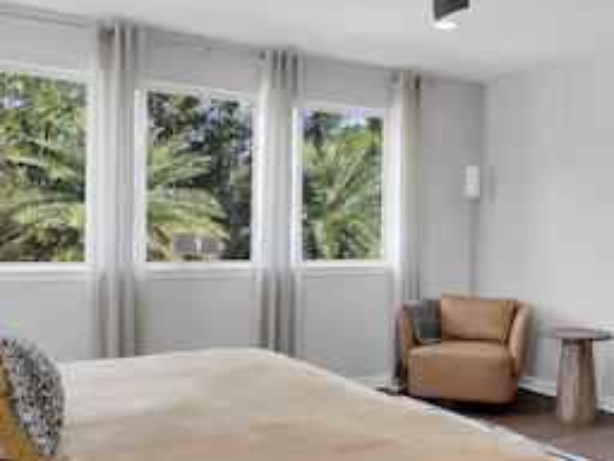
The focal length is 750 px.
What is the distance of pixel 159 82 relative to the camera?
5236 millimetres

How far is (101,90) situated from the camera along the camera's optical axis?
4.97m

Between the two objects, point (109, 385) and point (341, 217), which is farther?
point (341, 217)

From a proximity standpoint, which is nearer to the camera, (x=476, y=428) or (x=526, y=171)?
(x=476, y=428)

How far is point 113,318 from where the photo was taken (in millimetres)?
4938

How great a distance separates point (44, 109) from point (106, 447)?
11.7ft

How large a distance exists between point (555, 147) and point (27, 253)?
3.71 m

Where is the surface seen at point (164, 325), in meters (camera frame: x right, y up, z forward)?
(-0.90, -0.63, 5.22)

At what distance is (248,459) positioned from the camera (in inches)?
67.5

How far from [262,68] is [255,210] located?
1.00 meters

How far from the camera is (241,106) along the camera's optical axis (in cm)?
555

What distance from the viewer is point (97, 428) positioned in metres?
2.03

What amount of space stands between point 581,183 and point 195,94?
2.82 metres

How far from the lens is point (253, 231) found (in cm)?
551

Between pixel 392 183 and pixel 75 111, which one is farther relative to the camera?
pixel 392 183

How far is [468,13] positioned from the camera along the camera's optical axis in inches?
172

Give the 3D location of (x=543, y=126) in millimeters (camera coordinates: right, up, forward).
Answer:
(1868, 826, 5700)

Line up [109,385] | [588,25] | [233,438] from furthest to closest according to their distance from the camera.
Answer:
1. [588,25]
2. [109,385]
3. [233,438]

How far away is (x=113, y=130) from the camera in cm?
495

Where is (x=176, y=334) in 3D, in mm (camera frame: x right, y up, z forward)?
(-832, -697, 5248)

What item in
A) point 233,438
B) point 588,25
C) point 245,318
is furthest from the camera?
point 245,318

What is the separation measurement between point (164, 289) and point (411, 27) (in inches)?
92.7

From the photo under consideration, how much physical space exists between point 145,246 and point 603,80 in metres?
3.34
